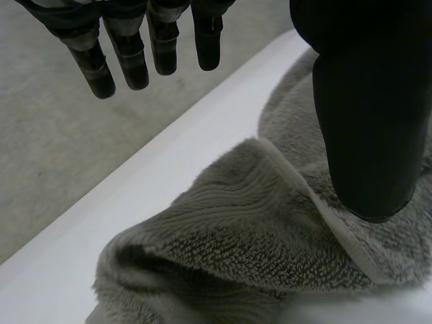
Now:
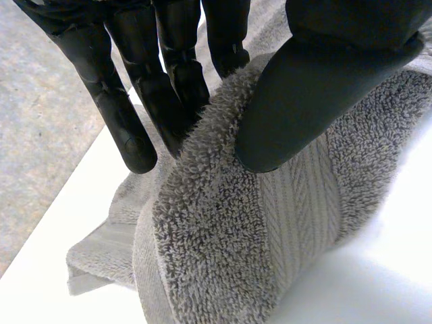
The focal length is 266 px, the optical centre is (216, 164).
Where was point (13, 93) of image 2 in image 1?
[28, 133]
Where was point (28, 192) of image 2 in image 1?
[8, 227]
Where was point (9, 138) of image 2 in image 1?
[9, 173]
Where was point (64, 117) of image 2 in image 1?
[68, 163]
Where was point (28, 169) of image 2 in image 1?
[15, 205]
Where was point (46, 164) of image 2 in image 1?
[35, 203]
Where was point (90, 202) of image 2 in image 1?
[48, 263]
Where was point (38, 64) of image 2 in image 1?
[61, 112]
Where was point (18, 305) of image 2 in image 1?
out of view
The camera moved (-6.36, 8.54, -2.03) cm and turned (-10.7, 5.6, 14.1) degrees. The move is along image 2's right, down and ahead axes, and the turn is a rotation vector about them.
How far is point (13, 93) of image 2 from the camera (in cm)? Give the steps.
Match in image 1: (28, 133)
Lens distortion: small
Without the rotation = (28, 133) rotated by (10.7, -5.6, -14.1) degrees = (-28, 133)
Shift in x = -28 − 13 = -41 px
Pixels from centre = -28 − 216 = -244 px
Depth = (focal length × move right − pixels from centre × move ahead) / shift = (266 × (-6.36) − (-244) × (-2.03)) / (-41) = (-1691.76 − 495.32) / (-41) = -2187.08 / (-41) = 53.3 cm
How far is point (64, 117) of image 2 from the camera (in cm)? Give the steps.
Match in image 1: (68, 163)
Lens distortion: small
Without the rotation = (68, 163) rotated by (10.7, -5.6, -14.1) degrees = (29, 154)
Shift in y = 154 − 117 = 37 px
Pixels from centre = 154 − 164 = -10 px
Depth = (focal length × move down − pixels from centre × move ahead) / shift = (266 × 8.54 − (-10) × (-2.03)) / 37 = (2271.64 − 20.3) / 37 = 2251.34 / 37 = 60.8 cm
